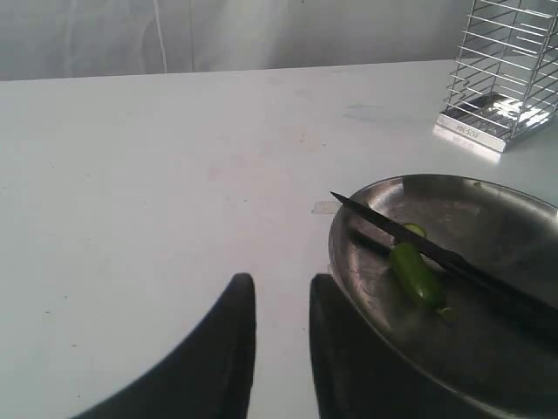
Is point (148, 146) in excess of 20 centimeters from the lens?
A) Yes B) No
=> A
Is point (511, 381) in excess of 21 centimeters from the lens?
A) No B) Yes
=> B
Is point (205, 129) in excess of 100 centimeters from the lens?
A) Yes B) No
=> B
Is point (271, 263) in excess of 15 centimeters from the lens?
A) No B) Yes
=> B
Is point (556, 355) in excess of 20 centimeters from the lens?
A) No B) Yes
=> B
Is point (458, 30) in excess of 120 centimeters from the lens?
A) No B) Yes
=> A
